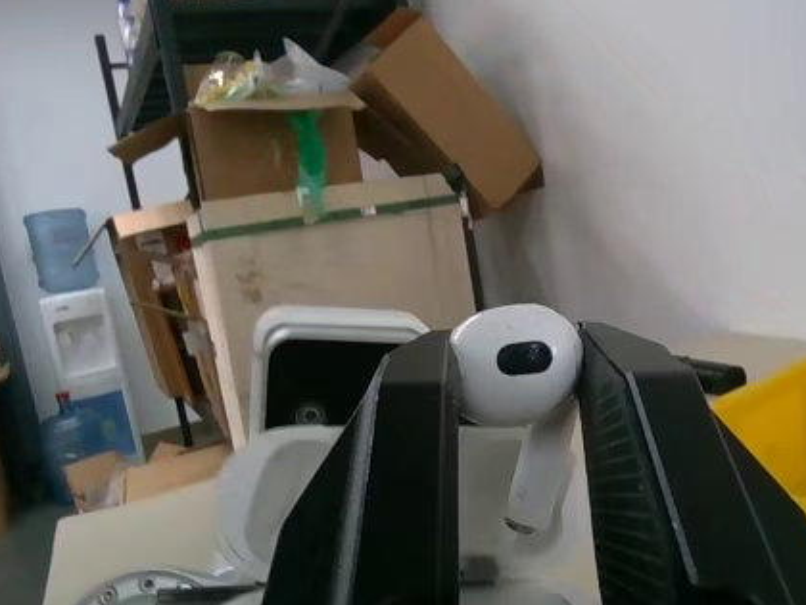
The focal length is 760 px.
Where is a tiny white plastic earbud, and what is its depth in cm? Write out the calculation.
Location: (515, 369)
Endpoints: (510, 307), (544, 529)
Span in the image = √((544 − 510)² + (529 − 307)²) = 225 px
Real span ≈ 3.1 cm
Depth = focal length × real span ÷ span in the image = 760 × 3.1 ÷ 225 = 10.5 cm
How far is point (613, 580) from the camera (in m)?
0.074
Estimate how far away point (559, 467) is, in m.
0.103
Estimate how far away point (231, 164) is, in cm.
110.3
